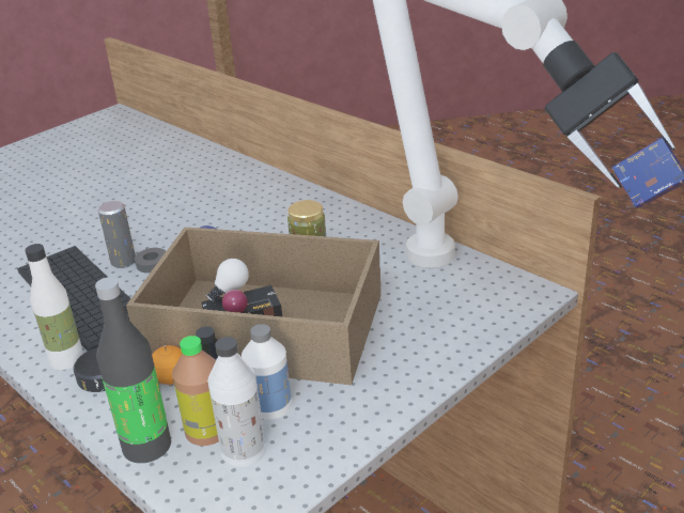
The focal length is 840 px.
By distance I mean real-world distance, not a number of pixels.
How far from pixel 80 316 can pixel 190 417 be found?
0.421 m

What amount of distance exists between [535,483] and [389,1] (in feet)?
3.567

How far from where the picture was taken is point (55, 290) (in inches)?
54.46

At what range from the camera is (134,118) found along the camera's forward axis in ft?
7.884

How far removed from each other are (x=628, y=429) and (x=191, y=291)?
1.401 meters

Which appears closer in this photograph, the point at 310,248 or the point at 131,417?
the point at 131,417

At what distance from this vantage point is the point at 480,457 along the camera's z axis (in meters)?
1.983

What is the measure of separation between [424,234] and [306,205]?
0.238 meters

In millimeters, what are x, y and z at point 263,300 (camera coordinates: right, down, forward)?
(-136, 77, 1457)

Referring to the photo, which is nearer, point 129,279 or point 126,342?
point 126,342

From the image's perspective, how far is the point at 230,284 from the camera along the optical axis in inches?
56.60

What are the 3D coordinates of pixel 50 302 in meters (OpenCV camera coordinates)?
(-0.483, 0.077, 1.380)

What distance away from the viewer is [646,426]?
7.881ft

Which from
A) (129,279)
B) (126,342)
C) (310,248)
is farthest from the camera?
(129,279)

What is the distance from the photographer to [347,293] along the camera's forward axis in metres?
1.595

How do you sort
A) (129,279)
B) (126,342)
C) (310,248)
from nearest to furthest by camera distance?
(126,342)
(310,248)
(129,279)

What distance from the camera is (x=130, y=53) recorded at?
233.9 centimetres

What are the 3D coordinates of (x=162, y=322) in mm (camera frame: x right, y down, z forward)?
(-299, 110, 1399)

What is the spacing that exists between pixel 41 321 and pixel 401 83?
0.749 m

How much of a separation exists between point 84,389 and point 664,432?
1.673 metres

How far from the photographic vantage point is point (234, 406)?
1175 millimetres

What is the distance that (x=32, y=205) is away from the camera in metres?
1.981
